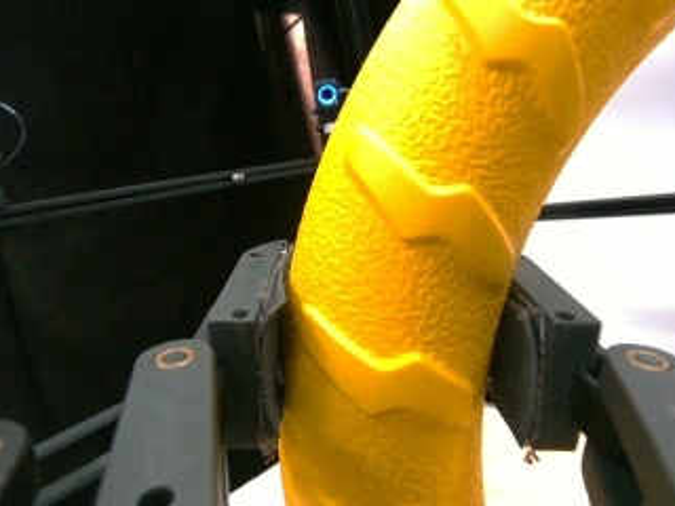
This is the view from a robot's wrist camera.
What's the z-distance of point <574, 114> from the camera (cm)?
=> 6.8 cm
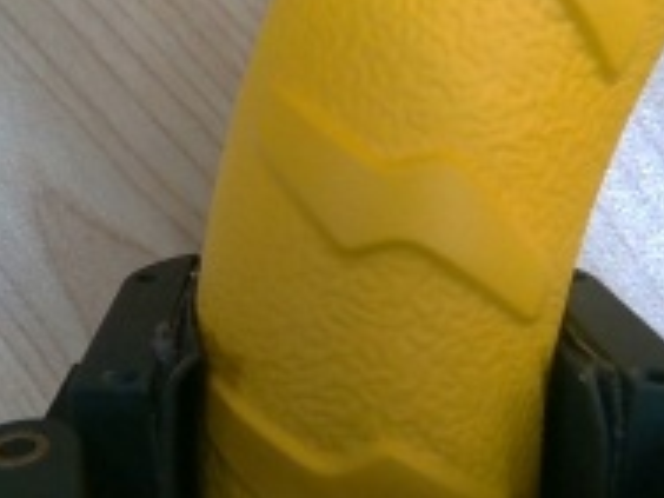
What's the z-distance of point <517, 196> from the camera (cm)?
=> 6.5 cm
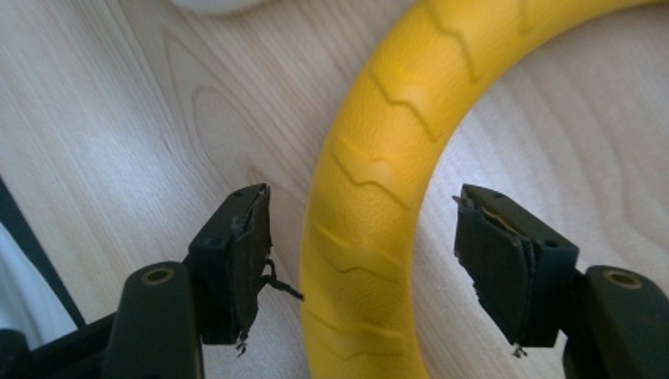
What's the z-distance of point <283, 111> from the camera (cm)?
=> 14.8 cm
